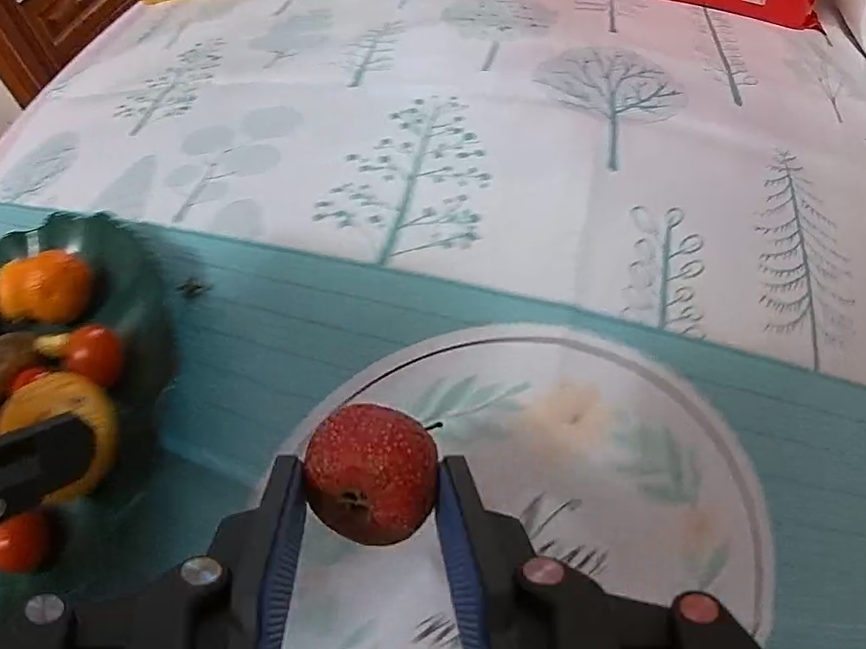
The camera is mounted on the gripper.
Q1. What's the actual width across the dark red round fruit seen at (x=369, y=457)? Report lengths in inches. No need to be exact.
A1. approx. 1 in

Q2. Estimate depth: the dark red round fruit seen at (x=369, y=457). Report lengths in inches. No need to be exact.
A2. approx. 4 in

